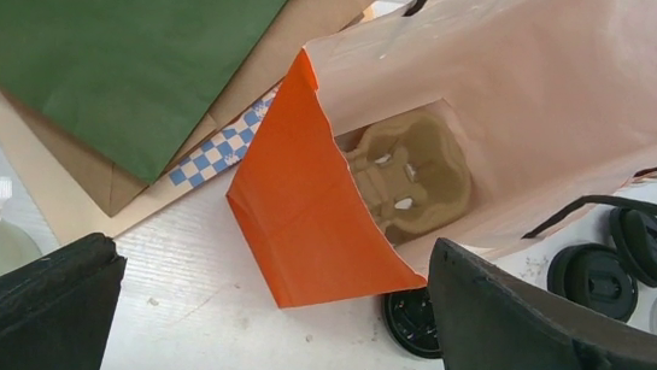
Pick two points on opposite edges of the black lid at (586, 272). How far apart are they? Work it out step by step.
Real size ≈ 8.7 cm
Edge pixels: (554, 259), (637, 294)
Size in the image = √((637 - 554)² + (294 - 259)²) = 90 px
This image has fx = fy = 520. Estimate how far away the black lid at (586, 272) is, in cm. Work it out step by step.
Distance = focal length · real size / size in the image = 520 · 8.7 / 90 = 50.3 cm
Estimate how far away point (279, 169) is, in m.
0.29
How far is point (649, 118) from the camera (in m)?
0.31
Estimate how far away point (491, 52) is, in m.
0.39
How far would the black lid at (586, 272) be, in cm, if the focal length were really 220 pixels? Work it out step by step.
Distance = focal length · real size / size in the image = 220 · 8.7 / 90 = 21.3 cm
